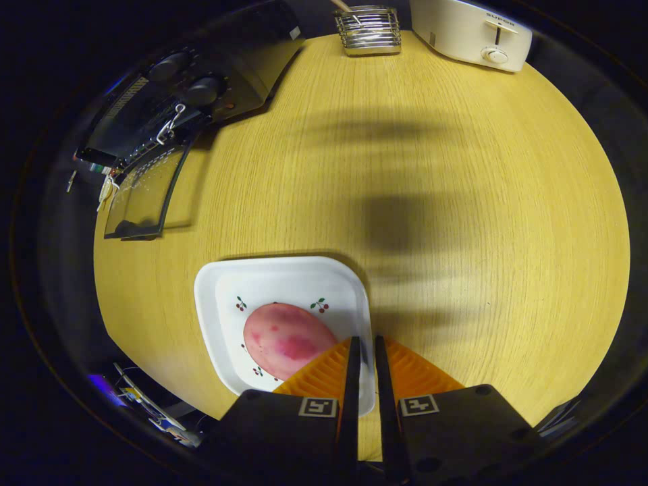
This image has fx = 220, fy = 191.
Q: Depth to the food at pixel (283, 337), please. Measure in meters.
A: I'd estimate 0.157 meters.
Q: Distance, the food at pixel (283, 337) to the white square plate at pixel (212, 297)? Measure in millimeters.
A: ~86 millimeters
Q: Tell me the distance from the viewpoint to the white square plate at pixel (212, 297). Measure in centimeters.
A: 18.9 centimeters, roughly.
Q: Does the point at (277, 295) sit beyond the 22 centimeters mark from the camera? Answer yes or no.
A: no
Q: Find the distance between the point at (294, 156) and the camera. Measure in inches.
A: 7.3 inches from the camera.
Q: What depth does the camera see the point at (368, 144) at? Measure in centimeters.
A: Looks like 16.7 centimeters.
